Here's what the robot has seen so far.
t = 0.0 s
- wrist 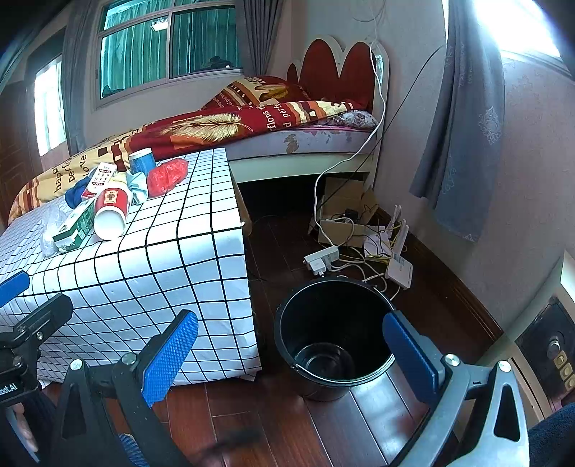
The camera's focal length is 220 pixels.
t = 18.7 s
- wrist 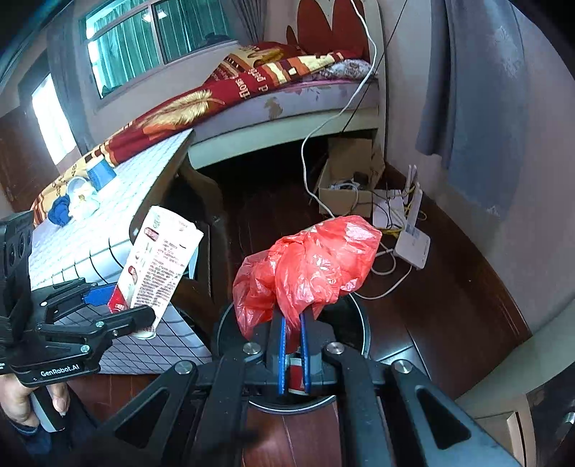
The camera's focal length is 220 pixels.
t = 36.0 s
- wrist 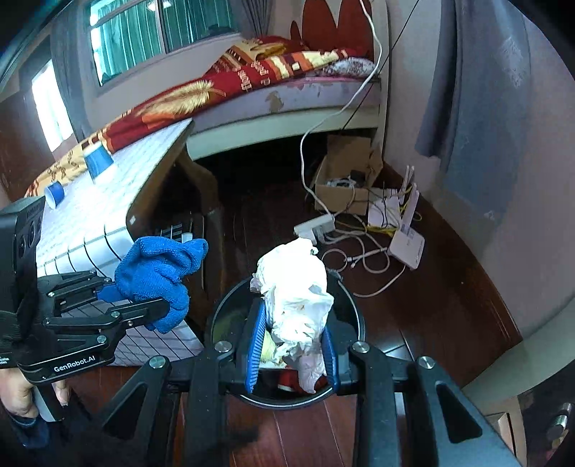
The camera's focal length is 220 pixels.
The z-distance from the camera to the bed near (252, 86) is 22.4 in.
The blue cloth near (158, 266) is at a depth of 6.0 in.
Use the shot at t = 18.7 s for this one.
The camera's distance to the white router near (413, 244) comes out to 24.5 in.
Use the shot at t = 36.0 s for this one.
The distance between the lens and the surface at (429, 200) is 27.5 in.
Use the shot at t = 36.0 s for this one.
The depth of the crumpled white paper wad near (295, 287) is 4.4 in.
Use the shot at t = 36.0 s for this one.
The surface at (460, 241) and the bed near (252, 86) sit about 33.6 in from each other.
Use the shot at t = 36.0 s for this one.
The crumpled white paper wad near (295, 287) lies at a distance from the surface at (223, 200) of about 37.1 in.
